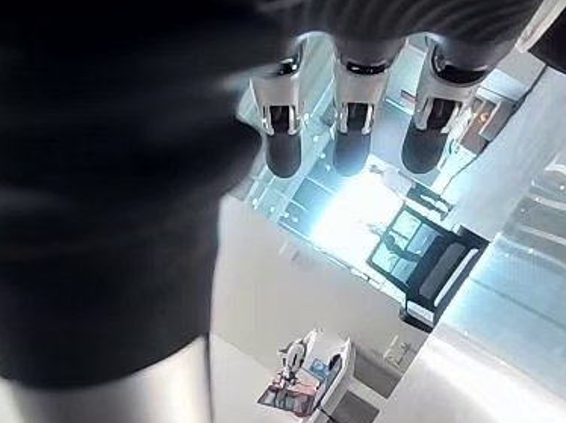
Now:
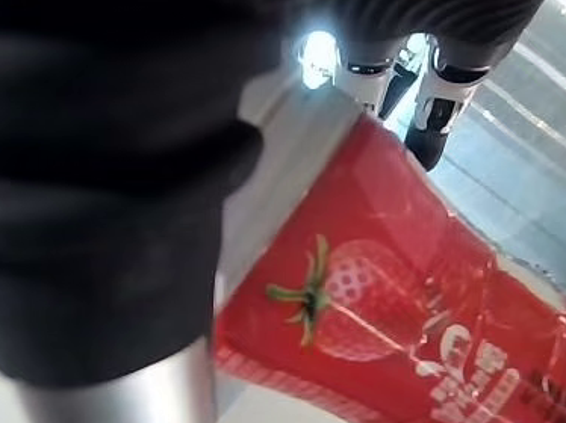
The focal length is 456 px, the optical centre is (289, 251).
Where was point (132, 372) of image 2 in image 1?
on the gripper
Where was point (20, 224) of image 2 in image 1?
on the gripper
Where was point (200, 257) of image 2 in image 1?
on the gripper
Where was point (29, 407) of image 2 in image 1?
on the gripper
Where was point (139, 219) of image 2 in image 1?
on the gripper
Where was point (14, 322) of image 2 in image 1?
on the gripper
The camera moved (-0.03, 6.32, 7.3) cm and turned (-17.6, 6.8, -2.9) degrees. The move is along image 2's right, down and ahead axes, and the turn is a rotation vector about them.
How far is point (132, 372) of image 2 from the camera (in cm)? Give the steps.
Match in image 1: it moves with the camera, so can't triangulate
Estimated depth ≈ 6.4 cm
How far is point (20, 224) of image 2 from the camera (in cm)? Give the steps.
Match in image 1: it moves with the camera, so can't triangulate
Estimated depth ≈ 5.1 cm
